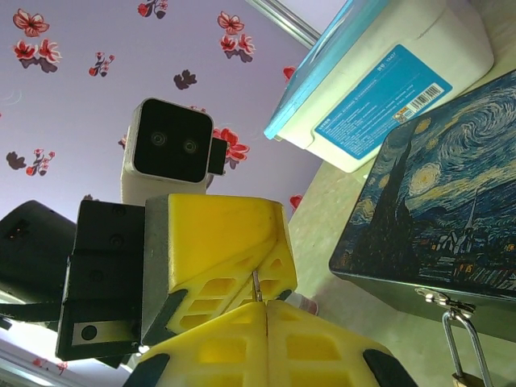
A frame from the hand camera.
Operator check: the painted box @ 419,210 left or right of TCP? With respect to the fingers, the painted box @ 419,210 is located on the right.
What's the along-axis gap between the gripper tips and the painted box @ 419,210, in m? The forward distance from the fingertips along the tool axis to the painted box @ 419,210 is 0.142 metres.
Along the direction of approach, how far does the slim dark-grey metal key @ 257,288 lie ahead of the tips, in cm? The along-axis distance from the fingertips to the slim dark-grey metal key @ 257,288 works out to 1.4 centimetres.
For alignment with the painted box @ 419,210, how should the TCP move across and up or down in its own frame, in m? To center the painted box @ 419,210 on the tool axis, the gripper moves 0.119 metres to the right and 0.039 metres down.
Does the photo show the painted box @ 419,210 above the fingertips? Yes.
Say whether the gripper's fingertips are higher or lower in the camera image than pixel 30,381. The gripper's fingertips are higher in the camera image.
